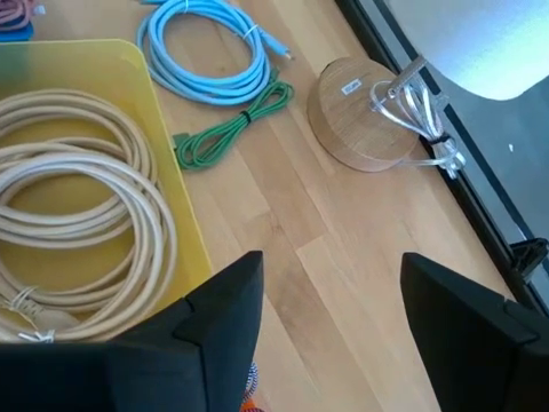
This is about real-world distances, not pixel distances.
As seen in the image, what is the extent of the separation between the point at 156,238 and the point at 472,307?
0.246m

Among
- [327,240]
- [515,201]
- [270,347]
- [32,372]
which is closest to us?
[32,372]

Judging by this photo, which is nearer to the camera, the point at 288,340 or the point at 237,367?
the point at 237,367

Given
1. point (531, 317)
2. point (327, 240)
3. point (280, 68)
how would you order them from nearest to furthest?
point (531, 317)
point (327, 240)
point (280, 68)

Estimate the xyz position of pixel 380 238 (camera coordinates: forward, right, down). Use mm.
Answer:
(422, 122, 37)

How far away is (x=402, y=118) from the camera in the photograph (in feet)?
1.419

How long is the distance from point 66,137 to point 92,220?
3.58 inches

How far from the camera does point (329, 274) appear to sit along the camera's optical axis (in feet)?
1.270

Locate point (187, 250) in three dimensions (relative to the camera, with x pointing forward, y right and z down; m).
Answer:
(0.316, -0.072, 0.036)

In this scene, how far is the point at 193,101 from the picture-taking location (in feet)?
1.302

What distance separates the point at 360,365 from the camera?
0.367 m

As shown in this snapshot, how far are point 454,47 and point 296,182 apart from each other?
0.203 m

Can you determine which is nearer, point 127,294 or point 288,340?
point 127,294

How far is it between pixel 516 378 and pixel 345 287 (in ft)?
1.108

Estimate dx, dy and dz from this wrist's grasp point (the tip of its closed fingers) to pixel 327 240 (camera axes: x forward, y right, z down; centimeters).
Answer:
(29.1, 3.8, 1.9)

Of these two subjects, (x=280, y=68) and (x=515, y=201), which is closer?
(x=280, y=68)

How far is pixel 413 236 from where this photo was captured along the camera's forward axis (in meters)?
0.438

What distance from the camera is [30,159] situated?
10.18 inches

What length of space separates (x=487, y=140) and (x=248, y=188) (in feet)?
6.389

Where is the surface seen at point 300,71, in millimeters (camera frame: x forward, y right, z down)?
(459, 32, -165)

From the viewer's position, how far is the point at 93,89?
0.349m

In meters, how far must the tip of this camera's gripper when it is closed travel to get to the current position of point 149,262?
0.216

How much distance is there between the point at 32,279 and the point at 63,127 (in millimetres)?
129

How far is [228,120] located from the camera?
1.302 ft

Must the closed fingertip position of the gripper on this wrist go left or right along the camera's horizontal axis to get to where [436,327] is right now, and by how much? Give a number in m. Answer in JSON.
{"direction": "right", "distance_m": 0.018}

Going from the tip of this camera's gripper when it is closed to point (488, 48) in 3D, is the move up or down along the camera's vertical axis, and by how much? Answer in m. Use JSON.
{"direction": "up", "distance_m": 0.129}

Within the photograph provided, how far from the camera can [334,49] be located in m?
0.491
